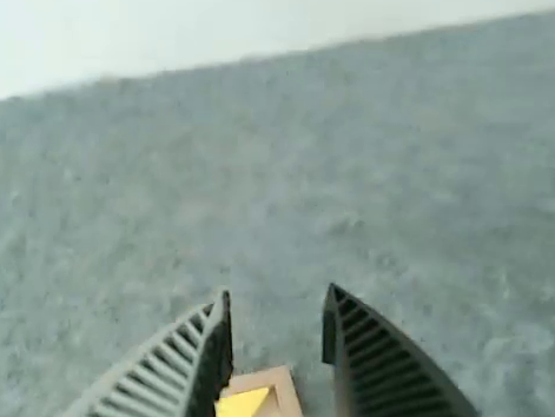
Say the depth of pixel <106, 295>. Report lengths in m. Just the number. 0.319
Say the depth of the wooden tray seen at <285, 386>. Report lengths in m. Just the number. 0.282
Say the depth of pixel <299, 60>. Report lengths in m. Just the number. 0.492
